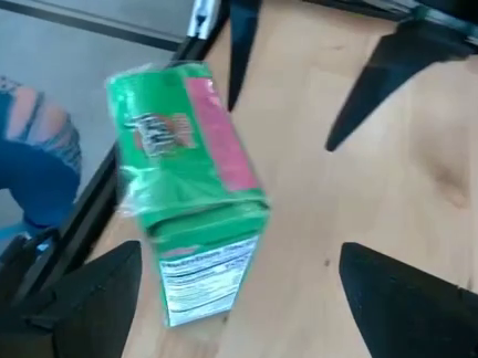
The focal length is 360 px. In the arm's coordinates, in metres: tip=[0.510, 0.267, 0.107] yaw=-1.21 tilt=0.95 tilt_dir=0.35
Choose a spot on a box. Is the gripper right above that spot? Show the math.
Box: at (189, 199)
Where the gripper would land: (227, 342)
Offset right in the picture ~ -0.018 m
Offset up in the picture ~ 0.015 m
Picture right, in the arm's axes = (cos(yaw), sin(yaw)) = (cos(-1.21), sin(-1.21)) = (0.353, -0.936)
Picture up, in the arm's axes = (-sin(yaw), cos(yaw)) = (0.936, 0.353)
Move = offset right * picture right + offset up * picture up = -0.018 * (0.353, -0.936) + 0.015 * (0.936, 0.353) = (0.008, 0.022) m
Target = tip + move = (0.510, 0.267) + (0.008, 0.022) = (0.518, 0.289) m
Distance to move = sqrt(0.008**2 + 0.022**2) = 0.023 m
Lined up (within 0.02 m)? 0.023 >= 0.02, so no
